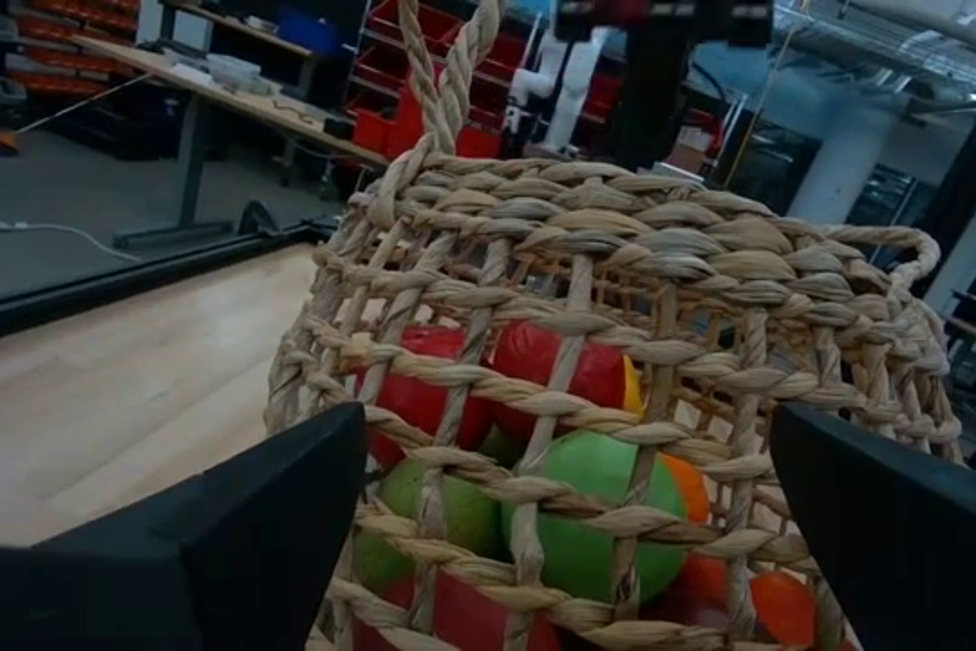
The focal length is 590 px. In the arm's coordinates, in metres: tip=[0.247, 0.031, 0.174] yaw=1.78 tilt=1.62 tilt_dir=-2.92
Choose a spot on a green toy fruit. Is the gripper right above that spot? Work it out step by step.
Green toy fruit: pixel (590, 460)
Spot straight below the gripper: below the image
Offset right in the image ≈ 0.017 m
Offset up in the image ≈ 0.040 m
Image right, in the arm's axes = (cos(yaw), sin(yaw)) = (cos(1.78), sin(1.78)) = (-0.208, 0.978)
Image up, in the arm's axes = (-sin(yaw), cos(yaw)) = (-0.978, -0.208)
Move = offset right * image right + offset up * image up = 0.017 * (-0.208, 0.978) + 0.040 * (-0.978, -0.208) = (-0.043, 0.008) m
Target = tip + move = (0.247, 0.031) + (-0.043, 0.008) = (0.204, 0.039) m
Length of the move = sqrt((-0.043)^2 + 0.008^2) = 0.044 m
Lined up (within 0.02 m)? 0.044 >= 0.02, so no
